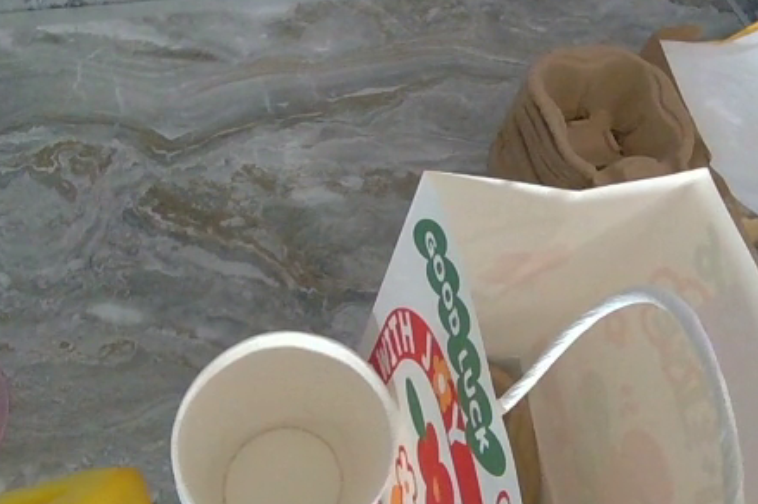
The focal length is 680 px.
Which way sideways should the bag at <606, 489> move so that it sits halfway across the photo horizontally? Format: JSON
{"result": "left"}

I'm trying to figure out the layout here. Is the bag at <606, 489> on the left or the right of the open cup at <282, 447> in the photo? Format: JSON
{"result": "right"}

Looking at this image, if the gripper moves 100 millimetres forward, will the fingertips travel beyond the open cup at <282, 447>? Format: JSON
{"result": false}

